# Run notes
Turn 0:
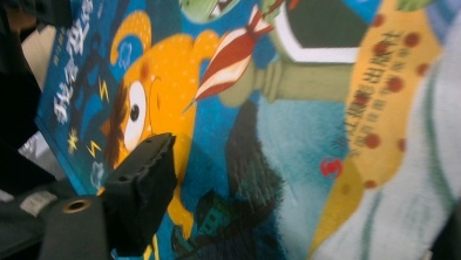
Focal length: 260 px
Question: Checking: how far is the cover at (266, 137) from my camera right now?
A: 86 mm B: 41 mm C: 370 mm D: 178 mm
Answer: A

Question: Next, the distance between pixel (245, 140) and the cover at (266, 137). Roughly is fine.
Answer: 8 mm

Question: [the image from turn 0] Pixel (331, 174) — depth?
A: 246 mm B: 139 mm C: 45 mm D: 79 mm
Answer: D

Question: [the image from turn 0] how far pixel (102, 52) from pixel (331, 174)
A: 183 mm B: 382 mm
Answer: A

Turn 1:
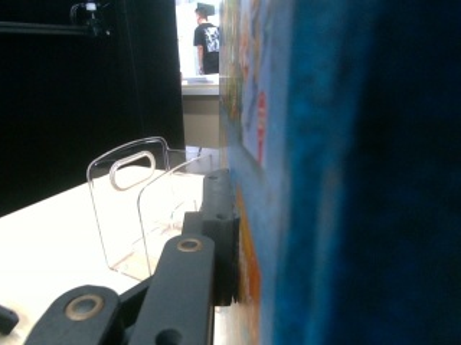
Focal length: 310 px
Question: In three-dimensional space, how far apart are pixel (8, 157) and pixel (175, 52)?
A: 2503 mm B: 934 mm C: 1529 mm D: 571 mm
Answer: B

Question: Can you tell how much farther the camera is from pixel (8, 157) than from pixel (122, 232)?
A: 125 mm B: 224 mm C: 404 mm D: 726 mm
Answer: D

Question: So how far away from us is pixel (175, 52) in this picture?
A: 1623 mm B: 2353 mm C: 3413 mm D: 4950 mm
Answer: A

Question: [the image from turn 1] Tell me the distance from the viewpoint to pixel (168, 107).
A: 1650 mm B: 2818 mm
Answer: A

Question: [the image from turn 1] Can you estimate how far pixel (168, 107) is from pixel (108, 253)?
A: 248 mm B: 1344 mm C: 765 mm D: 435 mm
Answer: B

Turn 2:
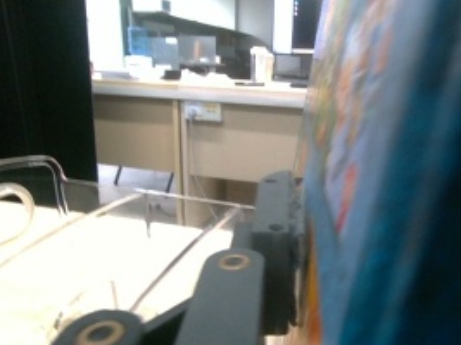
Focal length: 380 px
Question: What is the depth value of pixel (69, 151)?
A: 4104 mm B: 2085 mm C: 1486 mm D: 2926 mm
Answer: C

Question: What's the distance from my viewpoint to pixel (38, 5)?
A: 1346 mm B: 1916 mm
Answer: A

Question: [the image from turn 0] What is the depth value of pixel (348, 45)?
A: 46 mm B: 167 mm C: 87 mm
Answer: C

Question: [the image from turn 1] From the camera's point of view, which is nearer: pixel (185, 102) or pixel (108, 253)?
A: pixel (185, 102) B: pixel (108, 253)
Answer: B

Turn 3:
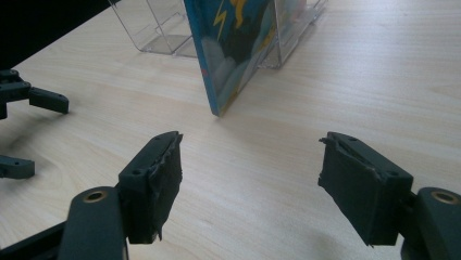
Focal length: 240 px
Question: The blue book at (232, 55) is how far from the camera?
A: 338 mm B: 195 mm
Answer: B

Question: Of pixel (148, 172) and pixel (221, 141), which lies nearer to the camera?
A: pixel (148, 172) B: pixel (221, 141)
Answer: A

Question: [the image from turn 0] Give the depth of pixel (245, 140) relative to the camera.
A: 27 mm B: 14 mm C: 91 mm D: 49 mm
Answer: C

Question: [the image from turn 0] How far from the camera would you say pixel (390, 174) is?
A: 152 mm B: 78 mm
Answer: B

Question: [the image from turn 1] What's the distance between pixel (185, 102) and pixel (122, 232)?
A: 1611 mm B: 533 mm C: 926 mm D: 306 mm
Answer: A

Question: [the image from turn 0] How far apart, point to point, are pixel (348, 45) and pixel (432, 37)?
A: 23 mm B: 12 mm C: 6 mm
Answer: A

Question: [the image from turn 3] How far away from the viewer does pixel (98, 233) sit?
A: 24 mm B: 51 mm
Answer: B

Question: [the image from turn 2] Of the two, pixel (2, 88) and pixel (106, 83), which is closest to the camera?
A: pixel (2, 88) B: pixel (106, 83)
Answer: A

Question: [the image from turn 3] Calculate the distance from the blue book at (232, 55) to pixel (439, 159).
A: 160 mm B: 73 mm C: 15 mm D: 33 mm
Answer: A

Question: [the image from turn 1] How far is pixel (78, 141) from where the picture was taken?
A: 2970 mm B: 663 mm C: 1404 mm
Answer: C

